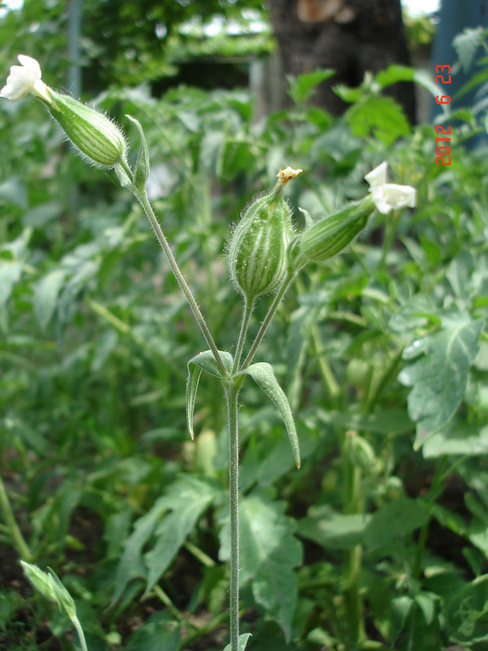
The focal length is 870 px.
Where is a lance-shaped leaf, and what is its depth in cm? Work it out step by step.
Position in the image: (277, 398)
Opposite edges: (257, 362), (299, 466)
Apparent span = sqrt((299 - 257)^2 + (466 - 362)^2) = 112 px
True span: about 2.2 cm
Depth = focal length * true span / apparent span = 870 * 2.2 / 112 = 17.1 cm
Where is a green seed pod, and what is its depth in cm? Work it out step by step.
Position in the image: (261, 245)
Opposite edges: (248, 299), (280, 181)
Apparent span = sqrt((280 - 248)^2 + (299 - 181)^2) = 122 px
True span: about 2.7 cm
Depth = focal length * true span / apparent span = 870 * 2.7 / 122 = 19.3 cm
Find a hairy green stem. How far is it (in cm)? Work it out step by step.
Position in the image: (179, 276)
Opposite edges: (139, 191), (226, 373)
Apparent span = sqrt((226 - 139)^2 + (373 - 191)^2) = 202 px
True span: about 4.3 cm
Depth = focal length * true span / apparent span = 870 * 4.3 / 202 = 18.5 cm
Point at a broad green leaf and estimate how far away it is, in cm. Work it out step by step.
Position in the image: (267, 555)
Opposite edges: (251, 495), (289, 638)
Apparent span = sqrt((289 - 251)^2 + (638 - 495)^2) = 148 px
True span: about 4.0 cm
Depth = focal length * true span / apparent span = 870 * 4.0 / 148 = 23.5 cm
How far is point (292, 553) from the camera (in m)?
0.235
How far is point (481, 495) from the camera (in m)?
0.251
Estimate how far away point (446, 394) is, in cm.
21.7
